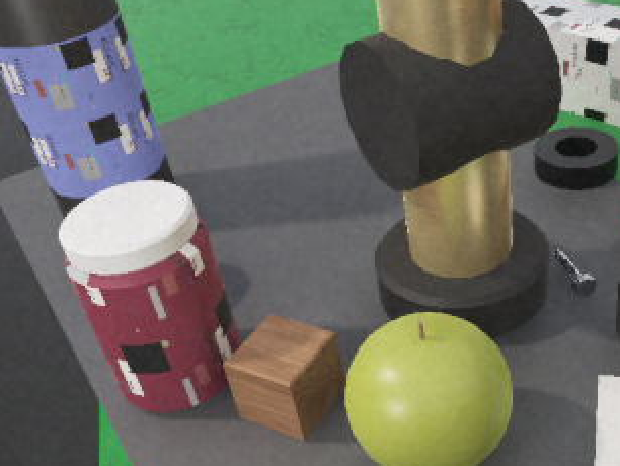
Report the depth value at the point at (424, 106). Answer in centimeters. ~39.2 cm
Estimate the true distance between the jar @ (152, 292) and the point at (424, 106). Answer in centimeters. ~16.5 cm
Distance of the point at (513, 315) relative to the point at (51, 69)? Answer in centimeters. ~33.9 cm
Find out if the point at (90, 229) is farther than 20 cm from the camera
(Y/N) Y
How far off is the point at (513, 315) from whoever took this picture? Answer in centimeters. ~46.8 cm
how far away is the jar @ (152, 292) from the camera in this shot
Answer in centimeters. ~42.4 cm
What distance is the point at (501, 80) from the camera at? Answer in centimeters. ~40.4 cm
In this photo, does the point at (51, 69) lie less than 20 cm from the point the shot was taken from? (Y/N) N
